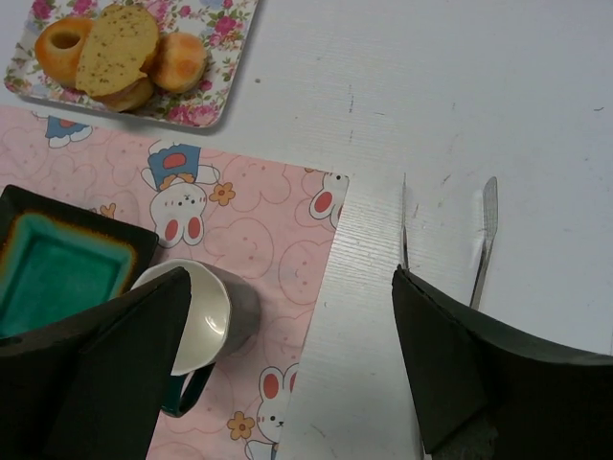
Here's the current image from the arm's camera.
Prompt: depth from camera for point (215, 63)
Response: 433 mm

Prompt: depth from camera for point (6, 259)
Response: 414 mm

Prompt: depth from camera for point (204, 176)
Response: 409 mm

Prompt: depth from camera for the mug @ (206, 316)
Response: 275 mm

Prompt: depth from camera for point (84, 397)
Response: 79 mm

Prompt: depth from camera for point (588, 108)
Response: 367 mm

